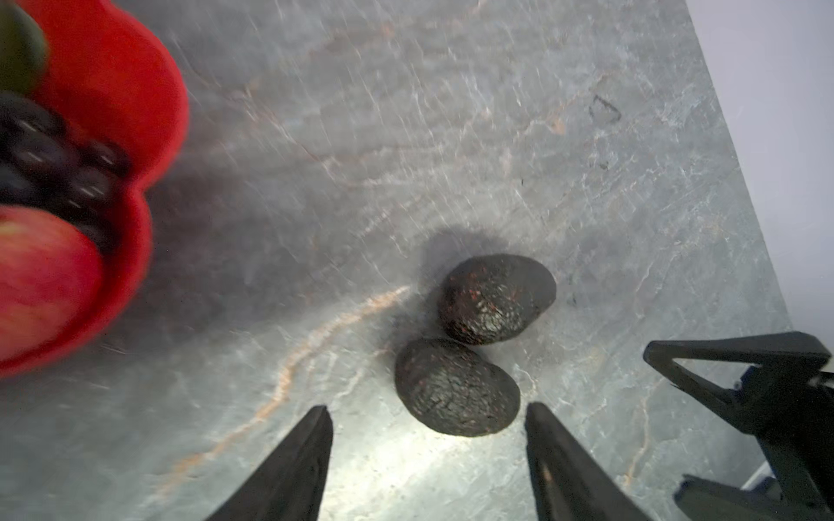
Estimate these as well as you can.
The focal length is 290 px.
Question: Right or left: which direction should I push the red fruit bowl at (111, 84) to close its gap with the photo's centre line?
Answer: right

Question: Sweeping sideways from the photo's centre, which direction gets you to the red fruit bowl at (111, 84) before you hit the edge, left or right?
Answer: left

